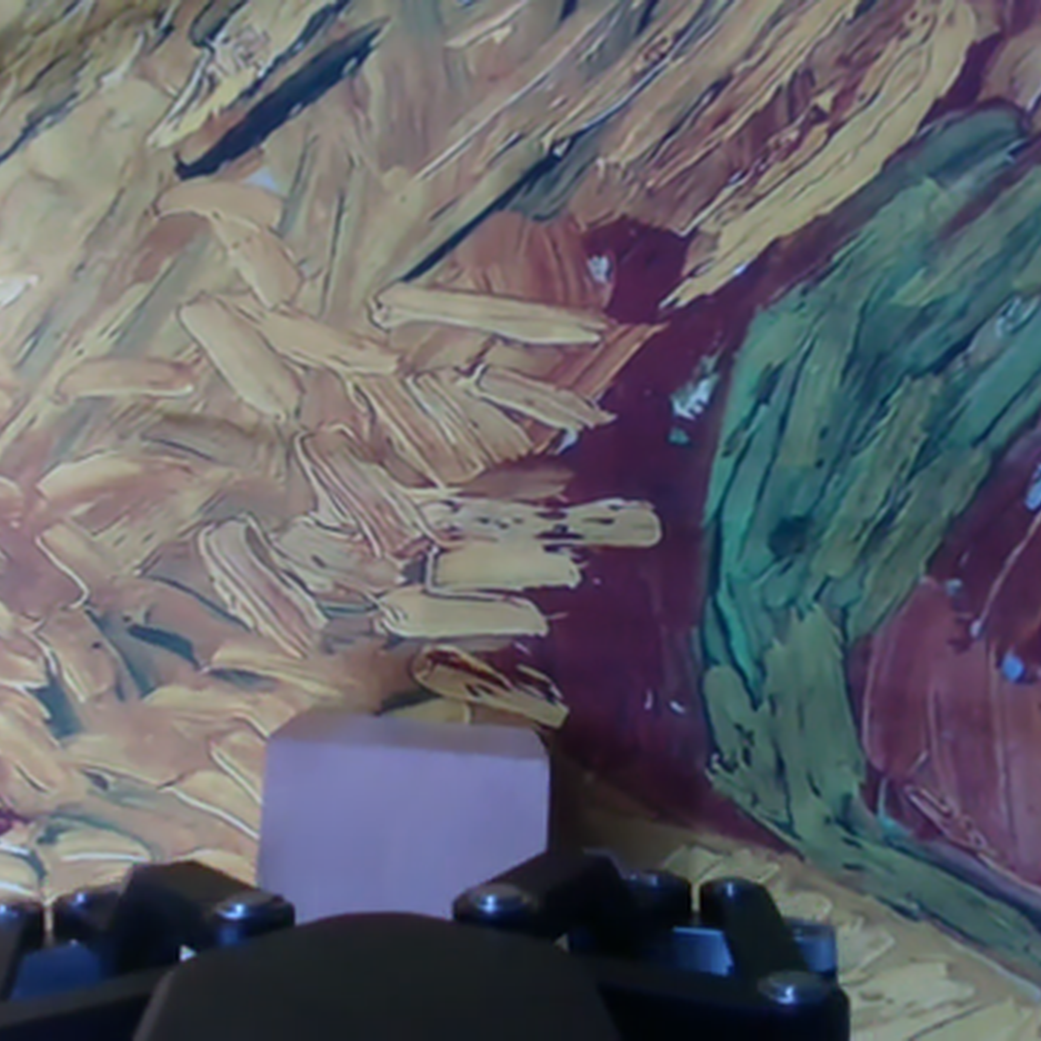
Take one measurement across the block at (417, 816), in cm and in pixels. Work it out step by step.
Physical size ≈ 5.8 cm
Edges: (264, 816), (547, 816)
Size in pixels = 547 - 264 = 283 px
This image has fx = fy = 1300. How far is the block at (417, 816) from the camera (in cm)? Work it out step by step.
Distance from the camera = focal length × physical size / size in pixels = 1300 × 5.8 / 283 = 26.6 cm
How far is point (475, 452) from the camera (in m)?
0.33
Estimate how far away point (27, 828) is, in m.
0.33
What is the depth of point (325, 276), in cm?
33.5
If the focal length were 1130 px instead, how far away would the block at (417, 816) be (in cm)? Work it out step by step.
Distance from the camera = focal length × physical size / size in pixels = 1130 × 5.8 / 283 = 23.2 cm
